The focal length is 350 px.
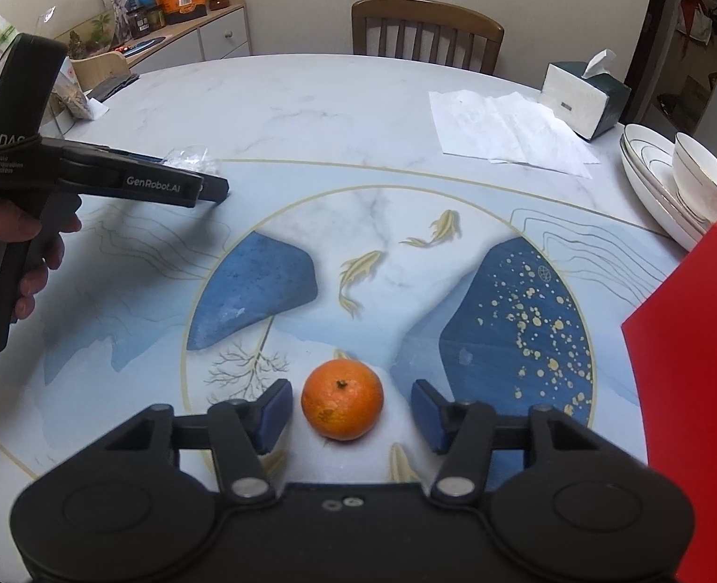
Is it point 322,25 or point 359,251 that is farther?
point 322,25

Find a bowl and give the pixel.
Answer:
(700, 172)

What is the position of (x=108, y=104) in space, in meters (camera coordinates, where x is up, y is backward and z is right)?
(0.322, -0.417, -0.420)

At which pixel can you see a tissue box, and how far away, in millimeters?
(583, 97), 310 millimeters

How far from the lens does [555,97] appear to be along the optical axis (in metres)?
0.342

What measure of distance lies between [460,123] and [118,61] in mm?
664

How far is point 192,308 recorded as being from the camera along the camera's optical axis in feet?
0.655

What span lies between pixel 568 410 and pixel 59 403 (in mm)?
315

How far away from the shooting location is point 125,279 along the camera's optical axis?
8.34 inches

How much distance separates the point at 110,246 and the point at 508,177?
1.129 feet

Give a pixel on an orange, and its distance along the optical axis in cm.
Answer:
(342, 400), 12.9 cm

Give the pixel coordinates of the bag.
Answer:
(188,156)

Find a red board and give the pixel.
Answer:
(691, 360)

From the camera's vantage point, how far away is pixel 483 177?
0.278 metres

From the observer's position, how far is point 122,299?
0.664ft

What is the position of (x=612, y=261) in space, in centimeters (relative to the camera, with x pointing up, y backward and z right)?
(2.7, -23.2, 20.9)

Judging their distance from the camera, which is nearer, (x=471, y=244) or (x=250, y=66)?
(x=471, y=244)

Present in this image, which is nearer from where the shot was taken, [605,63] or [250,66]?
[605,63]

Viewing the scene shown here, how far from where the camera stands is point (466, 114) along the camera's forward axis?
33.8cm

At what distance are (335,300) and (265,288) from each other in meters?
0.044

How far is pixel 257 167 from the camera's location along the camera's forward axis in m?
0.279

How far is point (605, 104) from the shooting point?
29.1cm

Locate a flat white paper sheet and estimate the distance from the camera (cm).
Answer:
[503,125], 32.9 cm
